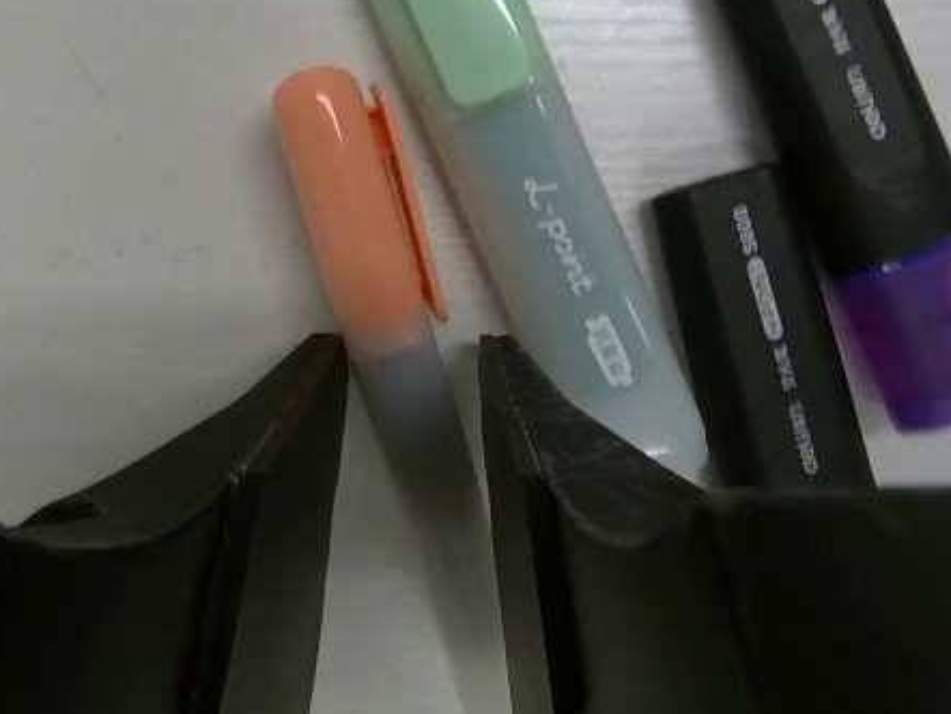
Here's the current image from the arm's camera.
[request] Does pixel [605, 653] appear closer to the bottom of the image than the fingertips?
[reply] yes
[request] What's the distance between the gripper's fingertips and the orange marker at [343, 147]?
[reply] 3.8 cm
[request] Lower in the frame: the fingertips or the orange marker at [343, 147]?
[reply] the fingertips
